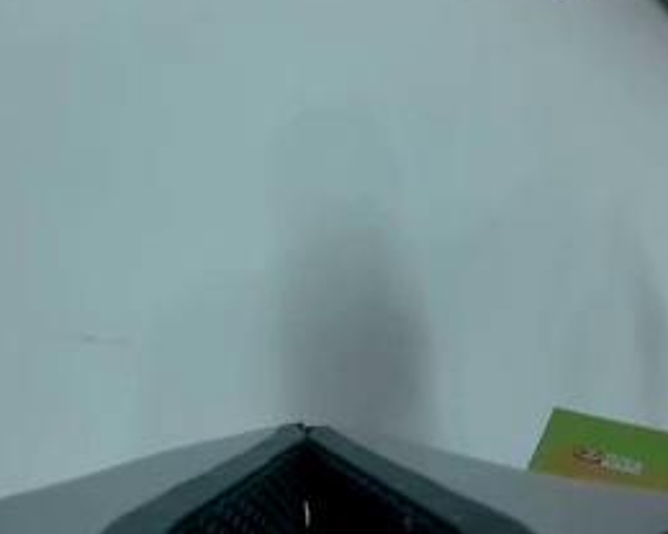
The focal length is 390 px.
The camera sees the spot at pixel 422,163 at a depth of 62.1 cm.
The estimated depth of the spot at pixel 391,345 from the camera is 57.8 cm.
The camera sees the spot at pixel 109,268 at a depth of 43.6 cm.
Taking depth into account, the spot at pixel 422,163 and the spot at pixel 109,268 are 49.7 cm apart.
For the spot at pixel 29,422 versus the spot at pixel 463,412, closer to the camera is the spot at pixel 29,422.
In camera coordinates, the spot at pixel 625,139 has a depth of 89.3 cm.
